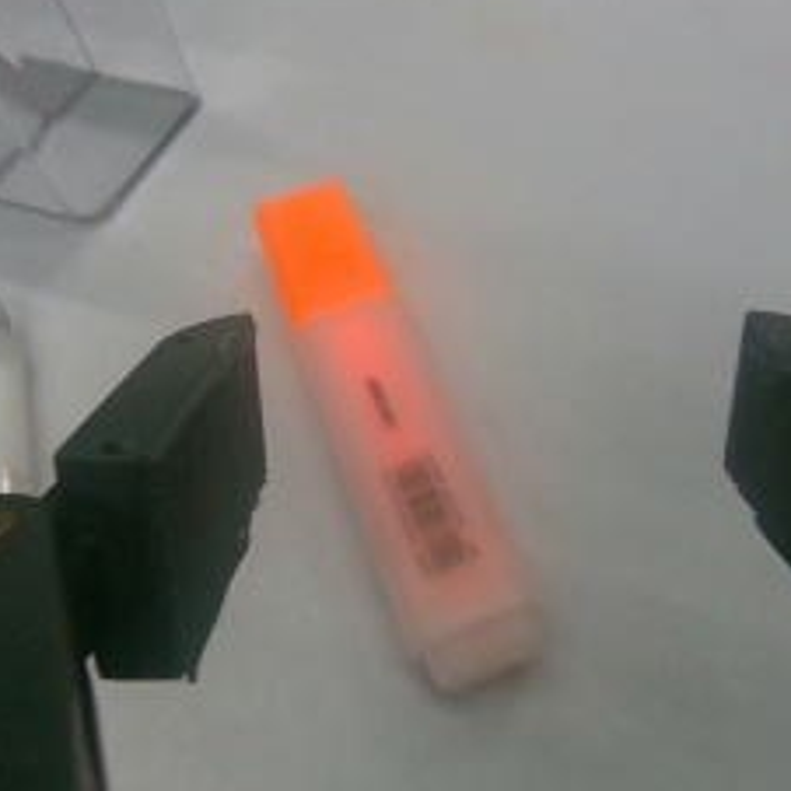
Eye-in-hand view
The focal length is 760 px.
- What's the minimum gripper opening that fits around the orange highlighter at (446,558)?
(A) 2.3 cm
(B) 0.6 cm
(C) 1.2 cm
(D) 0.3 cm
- A
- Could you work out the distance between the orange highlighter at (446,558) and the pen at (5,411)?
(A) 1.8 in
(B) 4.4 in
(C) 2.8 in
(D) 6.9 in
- B
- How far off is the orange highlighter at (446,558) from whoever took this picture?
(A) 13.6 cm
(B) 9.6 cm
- A
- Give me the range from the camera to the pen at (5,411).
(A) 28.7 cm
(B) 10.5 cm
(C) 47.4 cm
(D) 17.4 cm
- D
